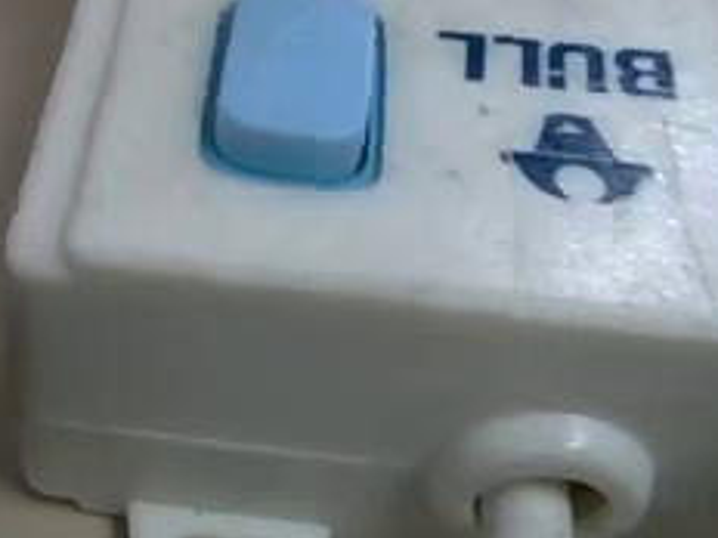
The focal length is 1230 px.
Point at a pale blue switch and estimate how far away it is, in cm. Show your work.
Location: (295, 106)
Endpoints: (219, 71), (375, 95)
Size in the image = √((375 - 219)² + (95 - 71)²) = 158 px
Actual size ≈ 1.1 cm
Depth = focal length × actual size / size in the image = 1230 × 1.1 / 158 = 8.6 cm
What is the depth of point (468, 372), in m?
0.082
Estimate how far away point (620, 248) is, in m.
0.082
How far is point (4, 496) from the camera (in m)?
0.100
